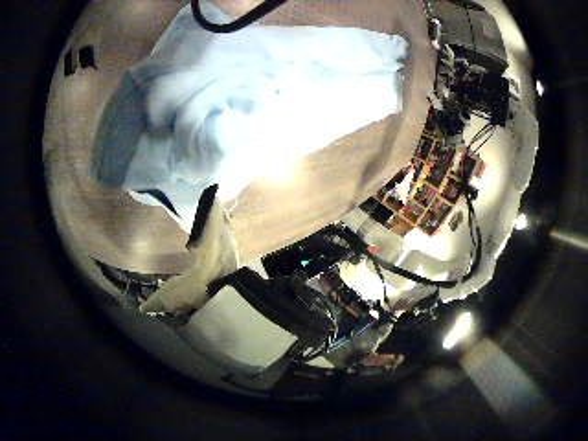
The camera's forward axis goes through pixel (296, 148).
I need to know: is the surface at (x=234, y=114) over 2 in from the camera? yes
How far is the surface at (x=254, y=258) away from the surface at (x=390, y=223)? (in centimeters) 281.3 cm
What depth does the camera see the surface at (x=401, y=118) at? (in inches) 14.8 in
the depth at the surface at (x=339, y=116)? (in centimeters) 21.2 cm
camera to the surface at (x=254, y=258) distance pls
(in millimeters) 261 mm
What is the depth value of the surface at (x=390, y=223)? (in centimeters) 206.1 cm
